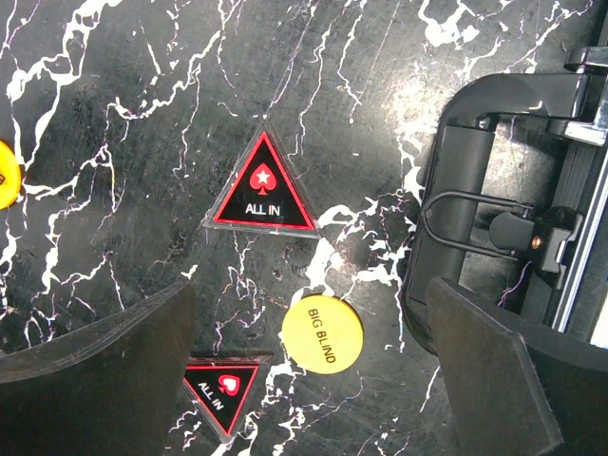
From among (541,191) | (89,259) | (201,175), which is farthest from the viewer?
(89,259)

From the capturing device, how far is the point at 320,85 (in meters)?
0.218

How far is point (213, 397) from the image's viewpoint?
260 millimetres

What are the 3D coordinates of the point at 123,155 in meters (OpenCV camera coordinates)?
(-0.109, -0.044, 0.253)

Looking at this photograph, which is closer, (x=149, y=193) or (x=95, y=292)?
(x=149, y=193)

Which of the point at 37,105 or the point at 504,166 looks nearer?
the point at 504,166

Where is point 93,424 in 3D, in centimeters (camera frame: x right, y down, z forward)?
(-4.1, 3.8, 8.0)

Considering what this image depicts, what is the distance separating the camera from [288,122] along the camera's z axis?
22.5 centimetres

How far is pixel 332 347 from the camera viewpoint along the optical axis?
9.36 inches

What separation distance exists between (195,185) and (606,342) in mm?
223

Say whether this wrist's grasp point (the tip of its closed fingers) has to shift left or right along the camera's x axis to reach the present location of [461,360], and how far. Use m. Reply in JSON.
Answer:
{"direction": "right", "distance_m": 0.040}

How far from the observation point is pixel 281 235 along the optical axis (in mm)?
230

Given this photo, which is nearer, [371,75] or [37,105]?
[371,75]

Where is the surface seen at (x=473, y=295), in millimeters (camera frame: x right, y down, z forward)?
(50, 20, 119)

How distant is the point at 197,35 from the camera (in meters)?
0.229

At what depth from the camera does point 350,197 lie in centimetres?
22.4

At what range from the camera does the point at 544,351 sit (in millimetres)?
76

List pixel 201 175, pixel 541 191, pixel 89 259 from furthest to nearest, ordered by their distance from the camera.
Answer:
pixel 89 259
pixel 201 175
pixel 541 191

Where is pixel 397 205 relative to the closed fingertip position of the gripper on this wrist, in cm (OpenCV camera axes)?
(4.7, -3.2, 7.0)

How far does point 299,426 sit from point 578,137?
218 millimetres

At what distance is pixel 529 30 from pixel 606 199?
0.090 meters

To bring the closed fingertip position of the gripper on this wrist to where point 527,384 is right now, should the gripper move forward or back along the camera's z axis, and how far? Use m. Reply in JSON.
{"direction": "back", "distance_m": 0.072}

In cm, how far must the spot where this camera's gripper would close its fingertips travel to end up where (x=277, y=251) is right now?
9.3

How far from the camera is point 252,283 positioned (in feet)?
0.812

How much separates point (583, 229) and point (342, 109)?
12.5 centimetres

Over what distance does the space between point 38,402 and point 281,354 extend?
19.5 cm

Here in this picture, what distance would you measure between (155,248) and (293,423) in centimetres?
14.0
